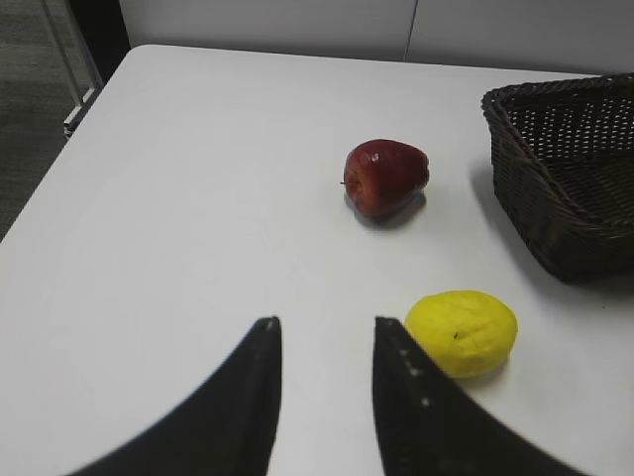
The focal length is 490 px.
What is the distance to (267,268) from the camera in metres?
0.433

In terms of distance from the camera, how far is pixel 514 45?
0.661 meters

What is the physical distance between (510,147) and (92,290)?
37.3cm

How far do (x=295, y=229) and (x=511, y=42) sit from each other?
1.385 ft

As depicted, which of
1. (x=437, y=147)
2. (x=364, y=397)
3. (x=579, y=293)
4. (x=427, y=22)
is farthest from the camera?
(x=427, y=22)

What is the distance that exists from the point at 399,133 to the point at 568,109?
0.561ft

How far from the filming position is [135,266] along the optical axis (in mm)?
436

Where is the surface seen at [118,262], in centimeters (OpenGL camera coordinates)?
(-17.8, -3.6, -43.9)

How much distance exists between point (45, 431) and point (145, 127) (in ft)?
1.128

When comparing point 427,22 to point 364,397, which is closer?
point 364,397

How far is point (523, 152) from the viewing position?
0.395 m

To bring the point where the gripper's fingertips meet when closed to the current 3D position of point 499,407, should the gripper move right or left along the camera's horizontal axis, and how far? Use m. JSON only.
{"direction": "right", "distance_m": 0.125}

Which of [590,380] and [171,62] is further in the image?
[171,62]

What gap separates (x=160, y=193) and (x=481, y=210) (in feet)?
1.054

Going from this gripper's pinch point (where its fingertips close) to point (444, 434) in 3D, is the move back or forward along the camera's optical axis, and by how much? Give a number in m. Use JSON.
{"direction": "back", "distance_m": 0.048}

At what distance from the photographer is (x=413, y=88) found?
0.625 m

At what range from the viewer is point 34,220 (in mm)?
476

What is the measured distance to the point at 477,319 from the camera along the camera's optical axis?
0.333 metres

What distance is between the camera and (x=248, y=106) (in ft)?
1.959

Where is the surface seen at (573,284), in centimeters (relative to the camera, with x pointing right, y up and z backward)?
(21.6, -5.3, -41.6)

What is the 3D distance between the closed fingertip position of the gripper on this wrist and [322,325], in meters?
0.277

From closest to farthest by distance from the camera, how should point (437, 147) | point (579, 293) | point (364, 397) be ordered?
point (364, 397)
point (579, 293)
point (437, 147)

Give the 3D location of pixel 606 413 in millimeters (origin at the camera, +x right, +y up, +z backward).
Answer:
(200, -132, -339)

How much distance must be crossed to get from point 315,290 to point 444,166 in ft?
0.699

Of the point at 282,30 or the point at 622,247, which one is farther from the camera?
the point at 282,30

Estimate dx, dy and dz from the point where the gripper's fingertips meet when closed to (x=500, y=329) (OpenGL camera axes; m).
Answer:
(0.122, -0.038, -0.214)

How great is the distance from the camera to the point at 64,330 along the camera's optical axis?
395 mm
